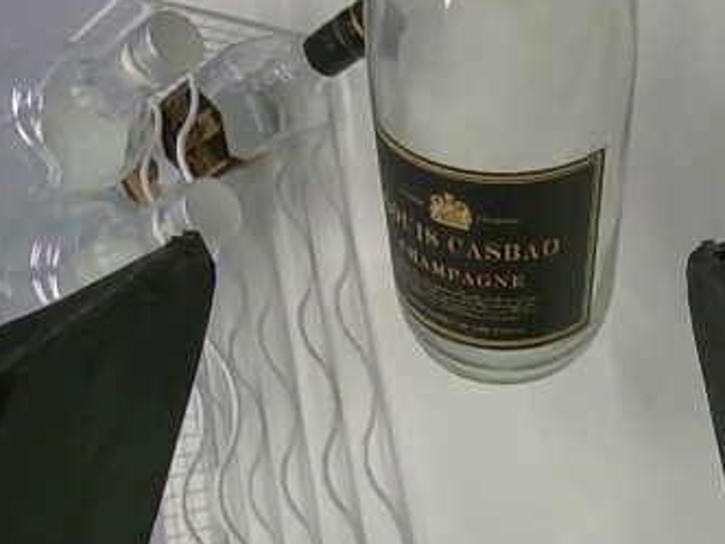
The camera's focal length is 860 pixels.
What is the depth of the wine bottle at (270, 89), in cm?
59.2
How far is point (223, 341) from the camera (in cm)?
63.0
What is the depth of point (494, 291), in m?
0.240
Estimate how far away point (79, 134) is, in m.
0.507
